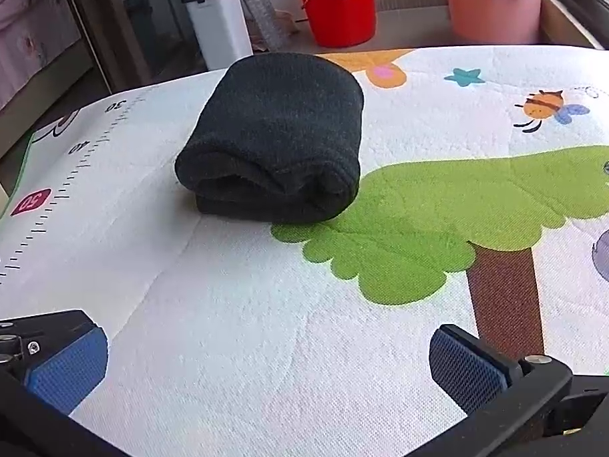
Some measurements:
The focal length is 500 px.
Prompt: Would the white bin at (212, 2) mostly fit inside a crop of the image's left half?
Response: yes

Prompt: If the white bin at (212, 2) were pushed to the left in the image, would it end up nearer the photo's centre?
Response: no

